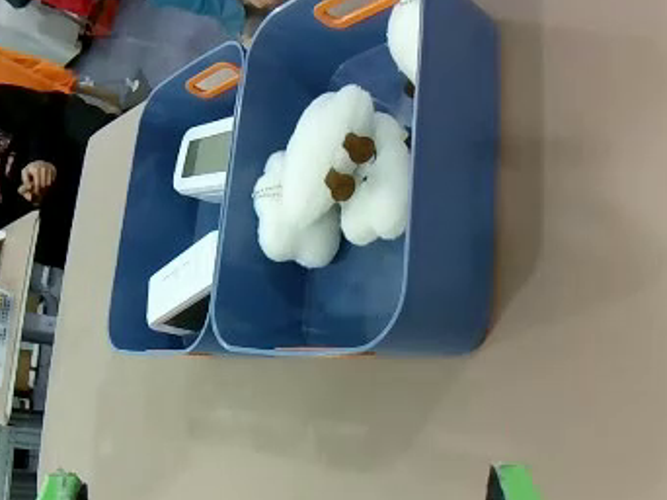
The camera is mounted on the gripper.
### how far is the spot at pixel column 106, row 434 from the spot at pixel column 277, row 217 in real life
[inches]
18.7 inches

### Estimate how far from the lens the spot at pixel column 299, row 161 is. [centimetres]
49.2 centimetres

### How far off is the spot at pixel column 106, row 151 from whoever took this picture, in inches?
41.3 inches

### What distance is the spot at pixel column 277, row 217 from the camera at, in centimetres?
51.9 centimetres

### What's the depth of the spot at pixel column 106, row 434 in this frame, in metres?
0.838 metres

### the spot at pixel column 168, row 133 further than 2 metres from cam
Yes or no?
No

